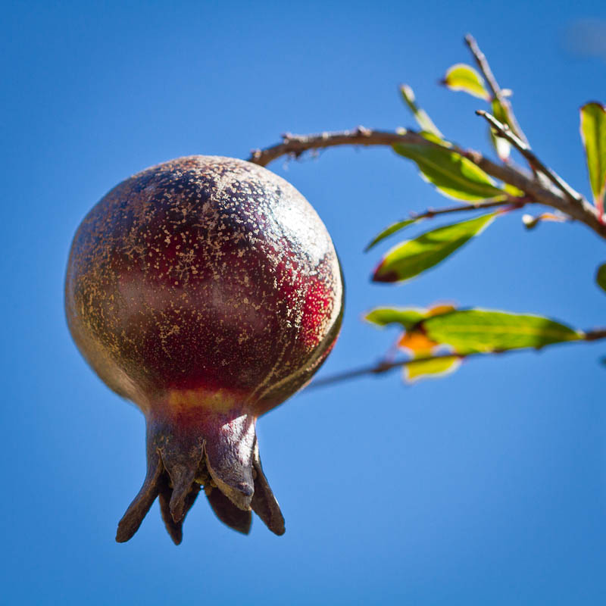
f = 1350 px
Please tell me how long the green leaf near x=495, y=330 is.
4.3 centimeters
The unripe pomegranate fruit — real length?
9.0 centimeters
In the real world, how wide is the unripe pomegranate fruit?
6.4 centimeters
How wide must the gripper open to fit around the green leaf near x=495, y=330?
1.0 centimeters
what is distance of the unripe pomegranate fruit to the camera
31.1 centimeters
